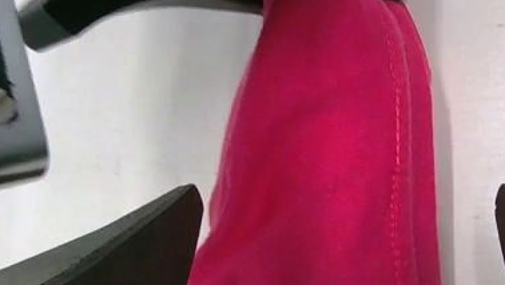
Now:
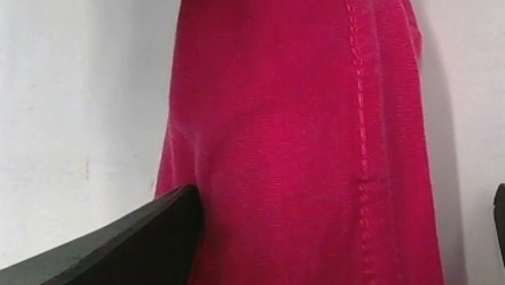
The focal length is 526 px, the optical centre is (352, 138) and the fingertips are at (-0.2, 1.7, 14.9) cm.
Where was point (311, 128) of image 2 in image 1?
[358, 129]
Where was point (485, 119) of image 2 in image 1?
[470, 140]
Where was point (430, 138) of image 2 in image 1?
[436, 150]
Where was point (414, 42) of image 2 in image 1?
[428, 75]
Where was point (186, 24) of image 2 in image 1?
[257, 46]
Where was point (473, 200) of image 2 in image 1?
[462, 203]
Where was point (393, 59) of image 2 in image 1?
[416, 85]
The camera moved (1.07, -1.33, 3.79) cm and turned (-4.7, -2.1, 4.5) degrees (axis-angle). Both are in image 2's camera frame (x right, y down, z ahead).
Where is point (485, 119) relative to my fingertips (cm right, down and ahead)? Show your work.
In image 1: (470, 140)
Lens distortion: small
Corrected for the turn = (470, 140) rotated by (4.7, 2.1, -4.5) degrees = (489, 86)
Shift in y = 86 - 119 = -33 px
Pixels from centre = 86 - 138 = -52 px
Depth = (focal length * move down - pixels from centre * move ahead) / shift = (526 * (-1.33) - (-52) * 3.79) / (-33) = (-699.58 - (-197.08)) / (-33) = -502.5 / (-33) = 15.2 cm
Right of the camera = (x - centre x) * depth / focal length = (485 - 352) * 15.2 / 526 = 3.8 cm
Down from the camera = (y - centre y) * depth / focal length = (119 - 138) * 15.2 / 526 = -0.5 cm
Offset = (right, down, depth) - fingertips = (3.8, -0.5, 15.2) - (-0.2, 1.7, 14.9) = (4.0, -2.2, 0.3) cm
Would closing now pinch that exact spot? no
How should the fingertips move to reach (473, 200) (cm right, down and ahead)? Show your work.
In image 1: (462, 203)
Lens distortion: small
Corrected for the turn = (462, 203) rotated by (4.7, 2.1, -4.5) degrees = (485, 150)
Shift in y = 150 - 200 = -50 px
Pixels from centre = 150 - 138 = 12 px
Depth = (focal length * move down - pixels from centre * move ahead) / shift = (526 * (-1.33) - 12 * 3.79) / (-50) = (-699.58 - 45.48) / (-50) = -745.06 / (-50) = 14.9 cm
Right of the camera = (x - centre x) * depth / focal length = (473 - 352) * 14.9 / 526 = 3.4 cm
Down from the camera = (y - centre y) * depth / focal length = (200 - 138) * 14.9 / 526 = 1.8 cm
Offset = (right, down, depth) - fingertips = (3.4, 1.8, 14.9) - (-0.2, 1.7, 14.9) = (3.6, 0.1, 0.0) cm
Would closing now pinch that exact spot? maybe
